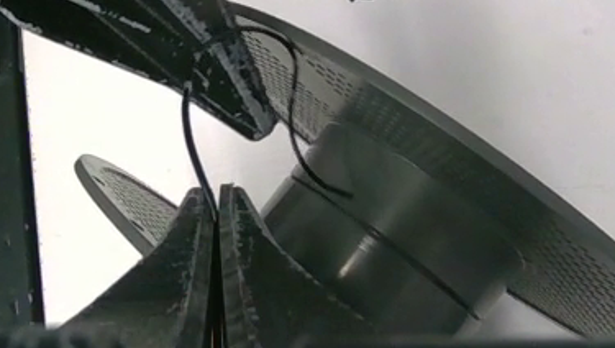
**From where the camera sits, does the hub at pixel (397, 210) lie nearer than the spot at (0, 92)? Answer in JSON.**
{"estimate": true}

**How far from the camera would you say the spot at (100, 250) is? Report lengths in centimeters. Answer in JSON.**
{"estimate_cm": 37.9}

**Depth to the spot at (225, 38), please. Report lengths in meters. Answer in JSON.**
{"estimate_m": 0.164}

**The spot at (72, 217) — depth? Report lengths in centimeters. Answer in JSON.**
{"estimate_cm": 38.6}

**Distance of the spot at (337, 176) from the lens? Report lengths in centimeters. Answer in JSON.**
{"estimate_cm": 21.7}

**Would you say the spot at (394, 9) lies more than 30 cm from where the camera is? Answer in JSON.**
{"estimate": true}

